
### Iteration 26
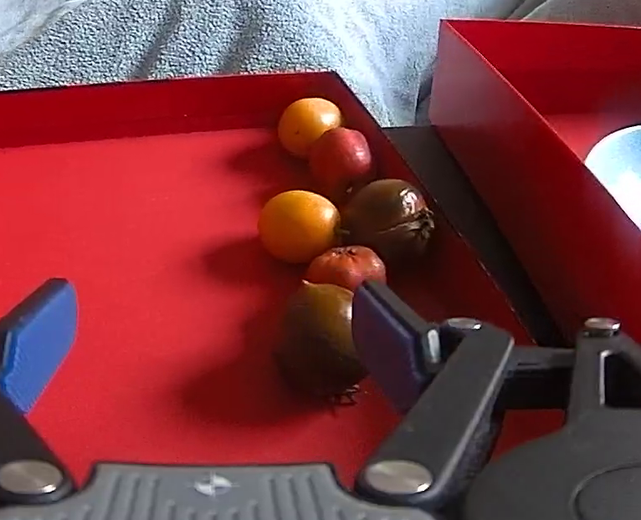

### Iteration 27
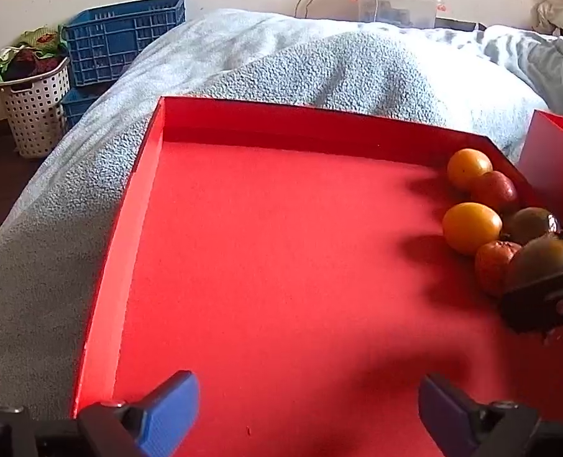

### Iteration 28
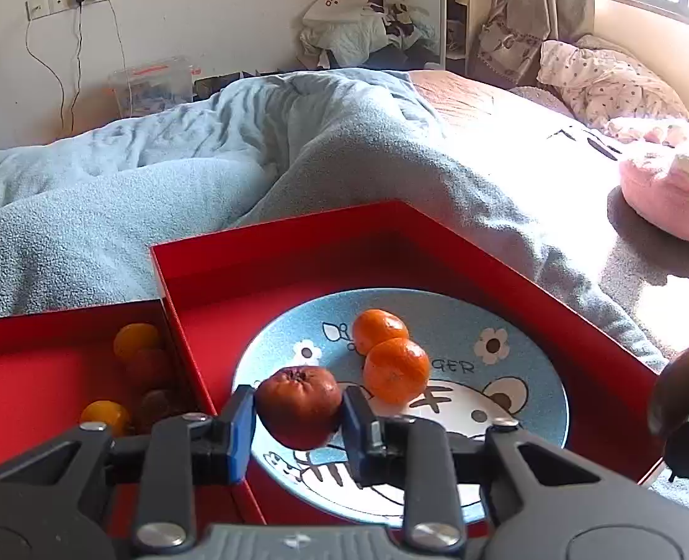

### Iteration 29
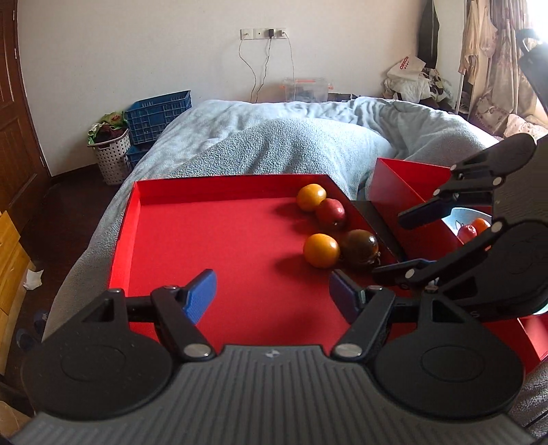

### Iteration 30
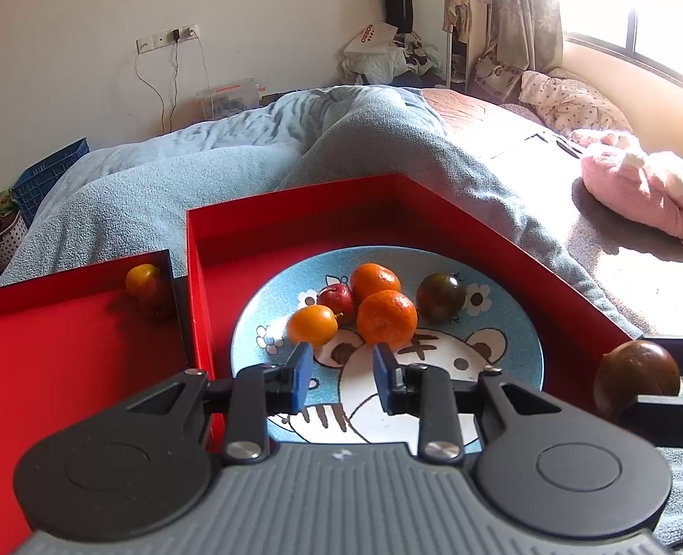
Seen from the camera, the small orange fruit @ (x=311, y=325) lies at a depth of two hundred sixteen millimetres.
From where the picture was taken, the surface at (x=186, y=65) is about one thousand four hundred twenty-seven millimetres away.
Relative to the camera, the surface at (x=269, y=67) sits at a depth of one thousand six hundred ninety-six millimetres.
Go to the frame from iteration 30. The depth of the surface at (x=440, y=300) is two hundred thirty-eight millimetres.
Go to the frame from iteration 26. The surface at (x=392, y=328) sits one hundred twenty-three millimetres from the camera.
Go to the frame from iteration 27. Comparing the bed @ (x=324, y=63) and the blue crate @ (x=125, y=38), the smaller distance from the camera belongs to the bed.
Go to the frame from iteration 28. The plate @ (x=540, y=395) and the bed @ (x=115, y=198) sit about four hundred twenty-one millimetres from each other.
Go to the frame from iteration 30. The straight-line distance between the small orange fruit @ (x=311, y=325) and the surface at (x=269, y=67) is two thousand four millimetres.
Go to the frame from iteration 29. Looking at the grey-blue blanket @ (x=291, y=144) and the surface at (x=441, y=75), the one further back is the surface at (x=441, y=75).
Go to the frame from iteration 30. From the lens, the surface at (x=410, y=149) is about three hundred forty-nine millimetres away.
